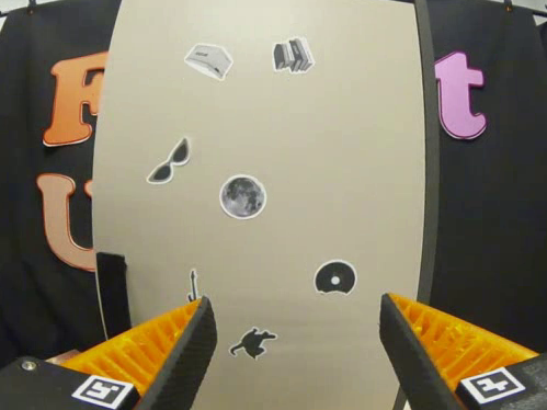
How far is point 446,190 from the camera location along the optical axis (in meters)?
0.891

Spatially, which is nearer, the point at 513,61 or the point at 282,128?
the point at 282,128

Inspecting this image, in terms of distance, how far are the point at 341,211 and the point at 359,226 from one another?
2.1cm

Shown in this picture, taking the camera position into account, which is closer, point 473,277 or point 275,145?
point 275,145

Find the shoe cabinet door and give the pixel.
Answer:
[268,227]

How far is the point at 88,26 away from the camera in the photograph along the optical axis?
88.1 centimetres

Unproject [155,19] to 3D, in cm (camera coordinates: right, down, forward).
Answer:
(-11.5, -19.3, 28.0)

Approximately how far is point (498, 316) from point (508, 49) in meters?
0.937

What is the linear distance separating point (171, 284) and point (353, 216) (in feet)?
0.545

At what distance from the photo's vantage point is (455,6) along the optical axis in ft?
2.807

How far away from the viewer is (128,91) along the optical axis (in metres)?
0.285

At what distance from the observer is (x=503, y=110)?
0.852 metres

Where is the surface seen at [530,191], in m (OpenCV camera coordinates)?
(0.733, -0.016, 0.847)

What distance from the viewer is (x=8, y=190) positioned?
34.15 inches

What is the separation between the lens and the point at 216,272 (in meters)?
0.293

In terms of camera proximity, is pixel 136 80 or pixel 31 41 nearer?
pixel 136 80

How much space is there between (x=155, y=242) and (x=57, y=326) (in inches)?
35.19

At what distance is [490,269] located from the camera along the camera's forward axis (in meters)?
0.874
